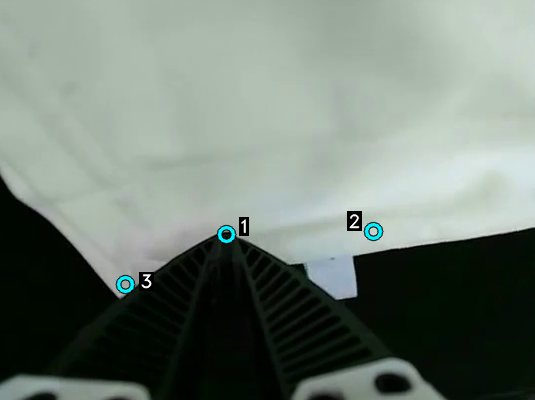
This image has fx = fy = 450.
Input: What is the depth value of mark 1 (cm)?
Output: Roughly 12.9 cm.
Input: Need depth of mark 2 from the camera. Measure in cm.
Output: Roughly 17.4 cm.
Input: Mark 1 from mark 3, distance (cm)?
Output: Roughly 5.5 cm.
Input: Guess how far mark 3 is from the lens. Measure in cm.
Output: Roughly 16.3 cm.
